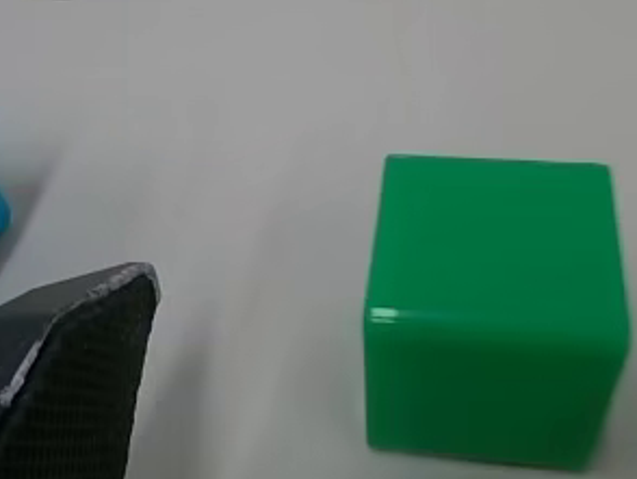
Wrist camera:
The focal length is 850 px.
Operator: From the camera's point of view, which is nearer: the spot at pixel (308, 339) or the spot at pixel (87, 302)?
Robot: the spot at pixel (87, 302)
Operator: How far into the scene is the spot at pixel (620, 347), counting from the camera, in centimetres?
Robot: approximately 8.8 cm
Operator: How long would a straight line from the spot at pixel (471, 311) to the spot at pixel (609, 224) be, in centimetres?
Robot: approximately 2.1 cm
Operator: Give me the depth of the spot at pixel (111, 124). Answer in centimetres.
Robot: approximately 16.0 cm
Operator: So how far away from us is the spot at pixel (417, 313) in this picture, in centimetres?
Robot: approximately 9.2 cm
